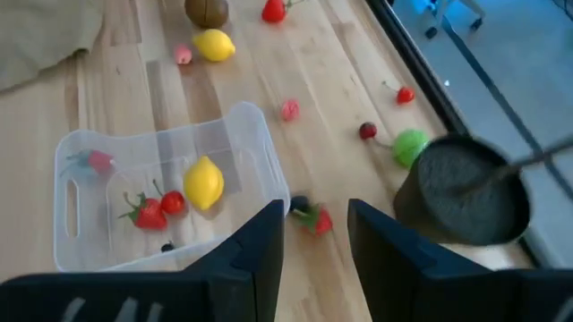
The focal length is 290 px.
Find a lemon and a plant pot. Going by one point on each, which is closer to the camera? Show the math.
Lemon: pixel (213, 43), depth: about 40.2 cm
Plant pot: pixel (480, 218), depth: about 28.4 cm
Comparison: 28.4 < 40.2
Answer: plant pot
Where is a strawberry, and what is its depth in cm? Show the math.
Pixel: (146, 215)
Edges: (142, 227), (147, 198)
Apparent size = sqrt((147 - 142)^2 + (227 - 198)^2) = 29 px
Physical size: about 3.1 cm
Depth = focal length * physical size / apparent size = 290 * 3.1 / 29 = 31.0 cm
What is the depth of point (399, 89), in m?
0.46
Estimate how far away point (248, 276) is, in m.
0.06
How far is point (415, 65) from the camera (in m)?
0.48
